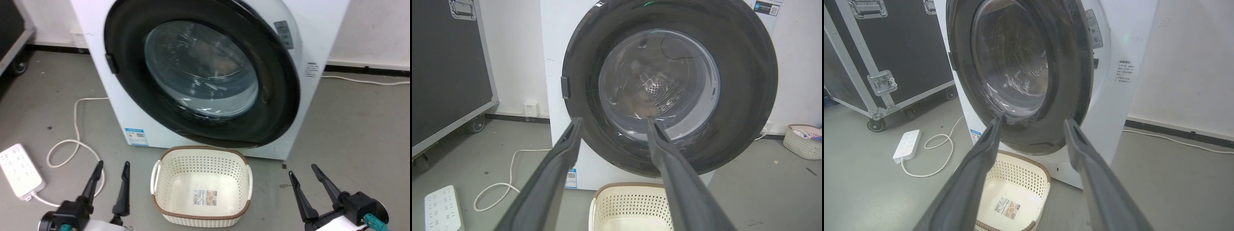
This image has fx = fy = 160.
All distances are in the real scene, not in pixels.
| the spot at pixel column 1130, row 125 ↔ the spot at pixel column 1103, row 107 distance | 67.3cm |
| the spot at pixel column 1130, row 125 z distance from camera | 91.3cm |
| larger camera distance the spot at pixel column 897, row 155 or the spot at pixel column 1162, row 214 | the spot at pixel column 897, row 155 |
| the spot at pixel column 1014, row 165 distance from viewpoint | 59.6cm |
